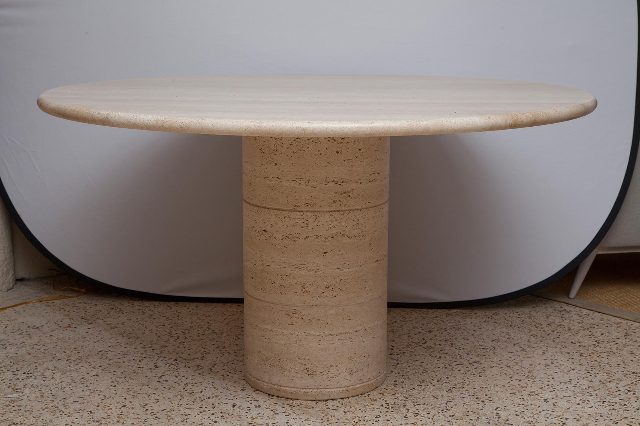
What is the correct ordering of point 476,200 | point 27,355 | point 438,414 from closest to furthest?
1. point 438,414
2. point 27,355
3. point 476,200

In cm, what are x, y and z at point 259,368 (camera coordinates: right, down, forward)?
(-19, 49, 217)

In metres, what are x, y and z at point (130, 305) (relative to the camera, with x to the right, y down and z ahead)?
(-0.83, 0.40, 2.99)

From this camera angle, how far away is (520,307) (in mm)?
2957

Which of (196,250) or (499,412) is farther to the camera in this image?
(196,250)

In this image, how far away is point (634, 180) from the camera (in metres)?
2.90

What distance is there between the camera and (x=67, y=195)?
119 inches

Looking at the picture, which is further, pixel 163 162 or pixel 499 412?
pixel 163 162

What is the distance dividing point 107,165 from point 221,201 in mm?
518

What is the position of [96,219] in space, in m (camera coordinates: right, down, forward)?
(-0.99, 0.03, 3.03)

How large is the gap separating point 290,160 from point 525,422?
3.35ft

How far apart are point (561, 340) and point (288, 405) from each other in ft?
3.74

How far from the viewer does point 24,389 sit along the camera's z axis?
2180mm

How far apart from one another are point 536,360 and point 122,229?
1802mm

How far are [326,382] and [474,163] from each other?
4.08 ft

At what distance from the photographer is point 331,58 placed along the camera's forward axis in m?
2.87

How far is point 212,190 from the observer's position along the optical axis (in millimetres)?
2971

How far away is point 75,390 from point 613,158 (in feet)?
7.48

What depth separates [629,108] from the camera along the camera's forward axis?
9.37 ft

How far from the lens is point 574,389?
220 centimetres

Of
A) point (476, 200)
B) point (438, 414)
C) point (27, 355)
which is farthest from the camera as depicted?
point (476, 200)

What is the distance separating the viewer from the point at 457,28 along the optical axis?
280 cm

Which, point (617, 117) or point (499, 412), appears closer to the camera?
point (499, 412)
